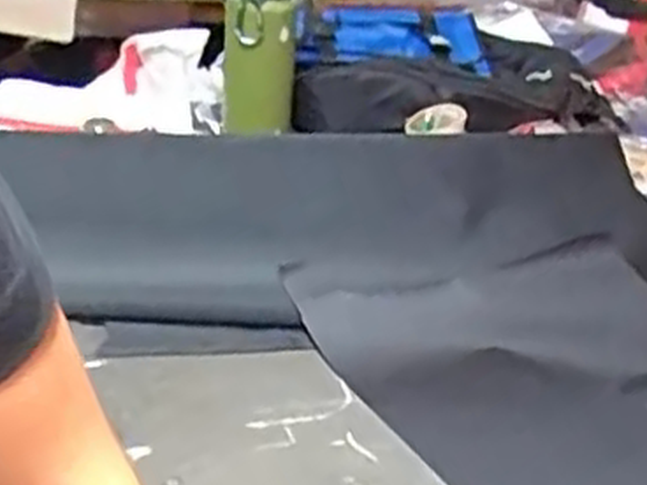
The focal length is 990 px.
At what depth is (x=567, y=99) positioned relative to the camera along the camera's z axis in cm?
157.4

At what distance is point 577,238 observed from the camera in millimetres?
1133

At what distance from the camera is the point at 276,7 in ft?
4.318

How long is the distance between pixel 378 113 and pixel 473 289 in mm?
419

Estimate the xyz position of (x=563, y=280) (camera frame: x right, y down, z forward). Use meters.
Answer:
(0.264, 0.041, 1.077)

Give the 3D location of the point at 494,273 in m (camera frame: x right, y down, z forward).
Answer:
(0.197, 0.035, 1.130)

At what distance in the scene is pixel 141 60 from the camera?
2173mm

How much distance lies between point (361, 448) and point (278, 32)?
26.99 inches

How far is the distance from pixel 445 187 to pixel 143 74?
1.069m

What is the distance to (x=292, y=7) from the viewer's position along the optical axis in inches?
52.65

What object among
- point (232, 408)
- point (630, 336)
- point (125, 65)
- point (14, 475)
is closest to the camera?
point (14, 475)

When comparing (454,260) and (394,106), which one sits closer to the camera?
(454,260)

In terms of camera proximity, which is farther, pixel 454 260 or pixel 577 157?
pixel 577 157

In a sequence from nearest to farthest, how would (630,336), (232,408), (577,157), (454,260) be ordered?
(232,408) → (630,336) → (454,260) → (577,157)

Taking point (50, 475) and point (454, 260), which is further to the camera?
point (454, 260)

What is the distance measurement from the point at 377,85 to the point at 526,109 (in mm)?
269

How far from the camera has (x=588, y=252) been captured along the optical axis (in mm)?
1095

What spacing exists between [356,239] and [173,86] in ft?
3.437

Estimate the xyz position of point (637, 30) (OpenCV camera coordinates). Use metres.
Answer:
(0.622, -0.420, 1.960)

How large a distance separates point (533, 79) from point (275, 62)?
0.490m

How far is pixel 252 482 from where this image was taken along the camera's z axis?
77.0 centimetres

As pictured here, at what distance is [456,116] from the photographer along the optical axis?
1363 millimetres

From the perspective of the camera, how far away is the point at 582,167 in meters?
1.281
